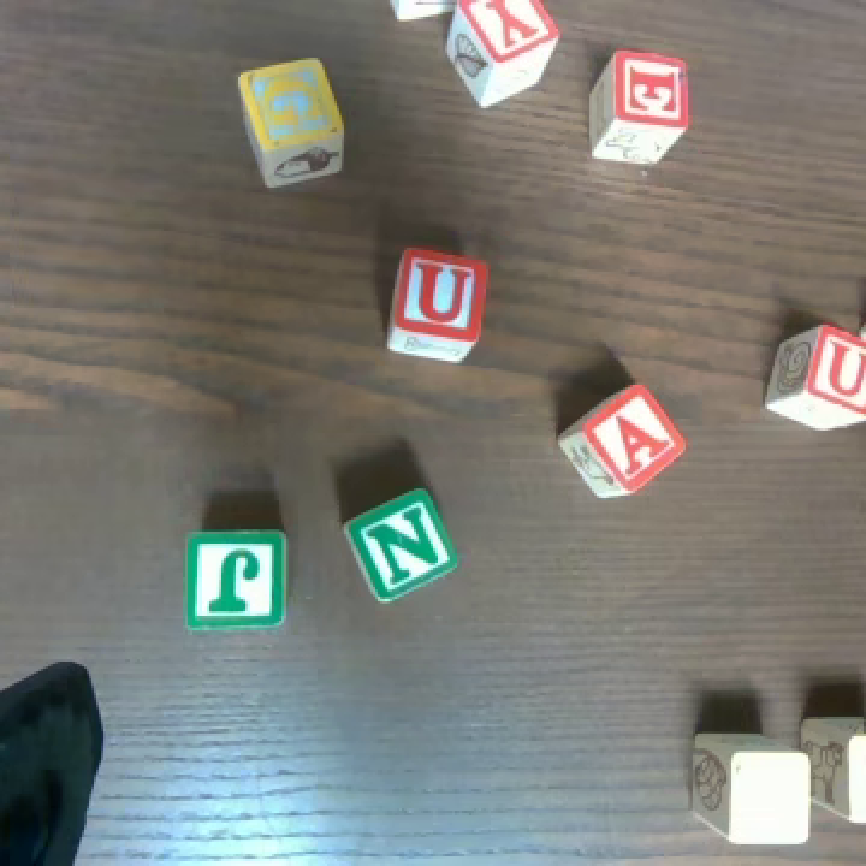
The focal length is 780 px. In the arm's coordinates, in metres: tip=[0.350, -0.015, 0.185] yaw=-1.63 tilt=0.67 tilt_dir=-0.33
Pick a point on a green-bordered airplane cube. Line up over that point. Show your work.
Green-bordered airplane cube: pixel (400, 540)
Where the gripper would land: (359, 620)
Error right in the image: about 0.010 m
Error up in the image: about 0.028 m
Image right, in the arm's axes = (cos(yaw), sin(yaw)) = (cos(-1.63), sin(-1.63)) = (-0.059, -0.998)
Image up, in the arm's axes = (-sin(yaw), cos(yaw)) = (0.998, -0.059)
Move = error right * image right + error up * image up = 0.010 * (-0.059, -0.998) + 0.028 * (0.998, -0.059) = (0.027, -0.012) m
New position = tip + move = (0.350, -0.015) + (0.027, -0.012) = (0.377, -0.027) m
Distance to move = sqrt(0.027^2 + (-0.012)^2) = 0.030 m
Lined up before moving (within 0.02 m)? 0.030 >= 0.02, so no
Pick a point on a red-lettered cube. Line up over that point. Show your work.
Red-lettered cube: pixel (624, 443)
Where the gripper would land: (359, 620)
Error right in the image: about 0.088 m
Error up in the image: about 0.063 m
Image right, in the arm's axes = (cos(yaw), sin(yaw)) = (cos(-1.63), sin(-1.63)) = (-0.059, -0.998)
Image up, in the arm's axes = (-sin(yaw), cos(yaw)) = (0.998, -0.059)
Move = error right * image right + error up * image up = 0.088 * (-0.059, -0.998) + 0.063 * (0.998, -0.059) = (0.058, -0.092) m
New position = tip + move = (0.350, -0.015) + (0.058, -0.092) = (0.408, -0.107) m
Distance to move = sqrt(0.058^2 + (-0.092)^2) = 0.109 m
Lined up before moving (within 0.02 m)? 0.109 >= 0.02, so no
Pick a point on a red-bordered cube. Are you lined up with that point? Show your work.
Red-bordered cube: pixel (441, 280)
Where the gripper would land: (359, 620)
Error right in the image: about 0.021 m
Error up in the image: about 0.118 m
Image right, in the arm's axes = (cos(yaw), sin(yaw)) = (cos(-1.63), sin(-1.63)) = (-0.059, -0.998)
Image up, in the arm's axes = (-sin(yaw), cos(yaw)) = (0.998, -0.059)
Move = error right * image right + error up * image up = 0.021 * (-0.059, -0.998) + 0.118 * (0.998, -0.059) = (0.117, -0.028) m
New position = tip + move = (0.350, -0.015) + (0.117, -0.028) = (0.467, -0.043) m
Distance to move = sqrt(0.117^2 + (-0.028)^2) = 0.120 m
Lined up (within 0.02 m)? 0.120 >= 0.02, so no
